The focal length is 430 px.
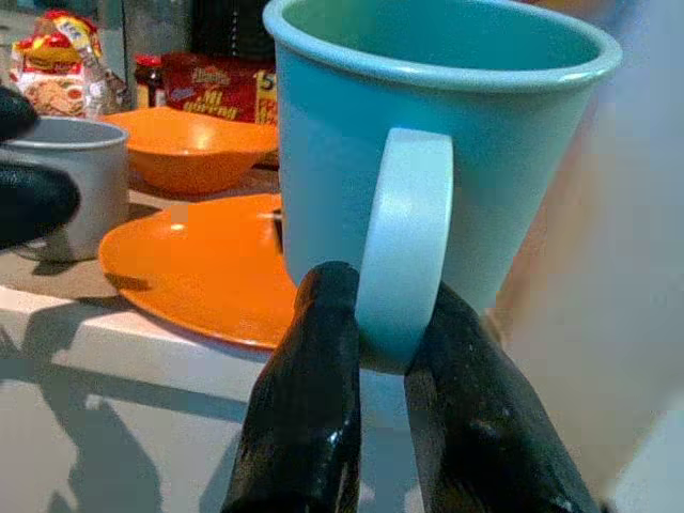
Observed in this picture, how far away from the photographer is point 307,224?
0.413 ft

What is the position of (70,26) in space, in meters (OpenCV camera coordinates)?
(-0.344, -0.287, 0.537)

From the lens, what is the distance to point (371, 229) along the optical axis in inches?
2.76

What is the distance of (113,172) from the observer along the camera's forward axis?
0.941 feet

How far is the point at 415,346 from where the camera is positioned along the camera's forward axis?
0.241 ft

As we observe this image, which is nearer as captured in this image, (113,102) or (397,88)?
(397,88)

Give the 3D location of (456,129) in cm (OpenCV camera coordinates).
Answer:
(2.3, -2.5, 8.8)

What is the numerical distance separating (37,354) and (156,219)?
0.122 meters

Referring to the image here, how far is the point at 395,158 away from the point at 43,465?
36.0cm

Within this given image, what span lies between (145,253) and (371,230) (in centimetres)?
25.3

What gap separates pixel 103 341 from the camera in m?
0.234

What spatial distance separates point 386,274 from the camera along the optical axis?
6.9 centimetres

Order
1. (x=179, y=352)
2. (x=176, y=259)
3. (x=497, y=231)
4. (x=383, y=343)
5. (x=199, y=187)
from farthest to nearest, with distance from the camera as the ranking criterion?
(x=199, y=187), (x=176, y=259), (x=179, y=352), (x=497, y=231), (x=383, y=343)

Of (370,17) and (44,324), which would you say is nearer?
(370,17)

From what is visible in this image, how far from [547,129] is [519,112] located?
0.041 ft

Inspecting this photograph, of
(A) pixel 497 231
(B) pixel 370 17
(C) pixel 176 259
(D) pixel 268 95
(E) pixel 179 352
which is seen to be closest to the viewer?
(A) pixel 497 231

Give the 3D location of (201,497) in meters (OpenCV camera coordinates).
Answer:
(-0.099, 0.172, 0.301)

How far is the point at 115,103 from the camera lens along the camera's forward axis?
1.938ft

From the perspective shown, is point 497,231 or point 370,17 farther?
point 370,17

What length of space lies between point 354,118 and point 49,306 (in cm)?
23.2

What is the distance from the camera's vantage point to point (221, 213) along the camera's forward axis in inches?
14.37

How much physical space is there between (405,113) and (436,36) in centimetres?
8.9

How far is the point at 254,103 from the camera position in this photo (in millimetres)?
529
